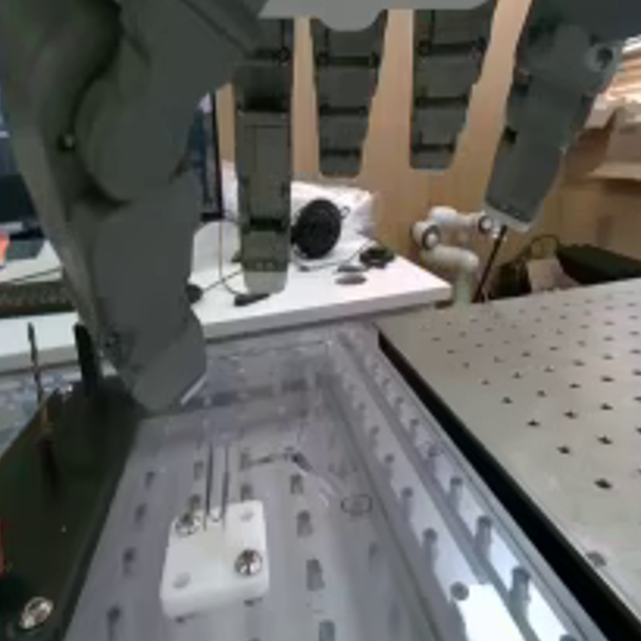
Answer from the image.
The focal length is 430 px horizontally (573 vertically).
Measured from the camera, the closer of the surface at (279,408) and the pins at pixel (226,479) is the pins at pixel (226,479).
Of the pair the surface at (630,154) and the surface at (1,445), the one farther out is the surface at (630,154).
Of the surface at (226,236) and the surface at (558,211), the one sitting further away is the surface at (558,211).
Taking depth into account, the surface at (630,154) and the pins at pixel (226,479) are 3142 mm apart.
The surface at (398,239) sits 2744 mm from the camera.
